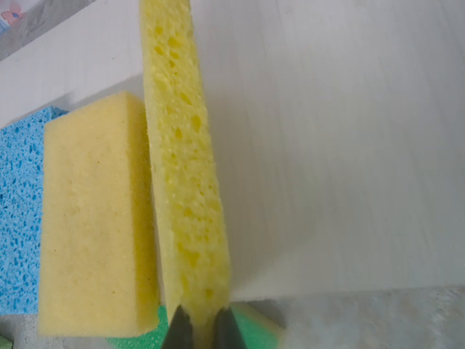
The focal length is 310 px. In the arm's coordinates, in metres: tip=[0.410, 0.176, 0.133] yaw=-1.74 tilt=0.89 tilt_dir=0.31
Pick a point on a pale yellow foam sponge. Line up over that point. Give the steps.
Pale yellow foam sponge: at (194, 254)
Going straight down, the gripper lands at: (257, 297)
Gap right in the picture ≈ 0.006 m (as if seen from straight overhead; perspective puts the point's pixel left of the landing spot)
Gap up in the picture ≈ 0.019 m
Picture right, in the arm's axes = (cos(yaw), sin(yaw)) = (cos(-1.74), sin(-1.74)) = (-0.168, -0.986)
Picture up, in the arm's axes = (-sin(yaw), cos(yaw)) = (0.986, -0.168)
Move = gap right × picture right + gap up × picture up = 0.006 × (-0.168, -0.986) + 0.019 × (0.986, -0.168) = (0.018, -0.009) m
Goal = tip + move = (0.410, 0.176) + (0.018, -0.009) = (0.428, 0.167) m
Length of the move = √(0.018² + (-0.009)²) = 0.02012 m
Lined up to begin with (within 0.02 m)? 0.02012 ≥ 0.02, so no
